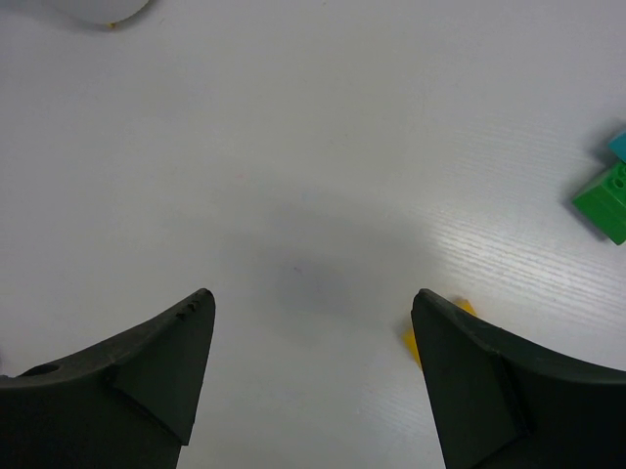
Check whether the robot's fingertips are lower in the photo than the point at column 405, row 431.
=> No
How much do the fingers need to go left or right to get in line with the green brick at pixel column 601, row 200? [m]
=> Right 0.214 m
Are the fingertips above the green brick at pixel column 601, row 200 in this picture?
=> No
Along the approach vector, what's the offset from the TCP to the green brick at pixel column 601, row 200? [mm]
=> Around 126 mm
